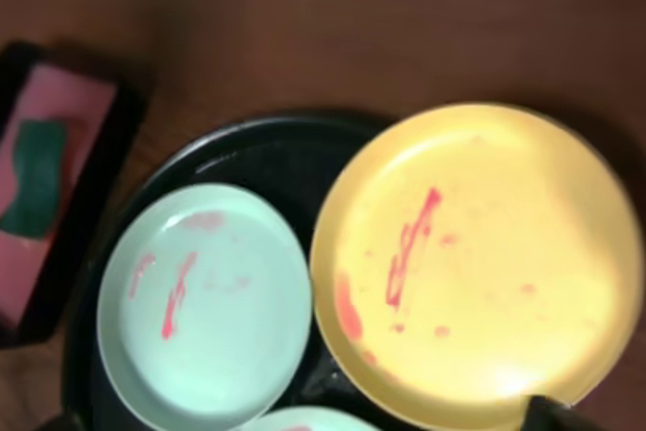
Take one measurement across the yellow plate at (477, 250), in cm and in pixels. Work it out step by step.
Physical size: about 18.2 cm
Edges: (326, 338), (626, 197)
Apparent size = sqrt((626 - 326)^2 + (338 - 197)^2) = 331 px
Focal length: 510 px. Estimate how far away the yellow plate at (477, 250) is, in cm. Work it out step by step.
Distance = focal length * physical size / apparent size = 510 * 18.2 / 331 = 28.0 cm
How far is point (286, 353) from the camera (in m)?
0.351
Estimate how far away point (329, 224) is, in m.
0.333
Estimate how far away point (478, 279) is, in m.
0.292
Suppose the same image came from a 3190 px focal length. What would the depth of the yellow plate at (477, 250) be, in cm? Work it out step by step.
Distance = focal length * physical size / apparent size = 3190 * 18.2 / 331 = 175.4 cm
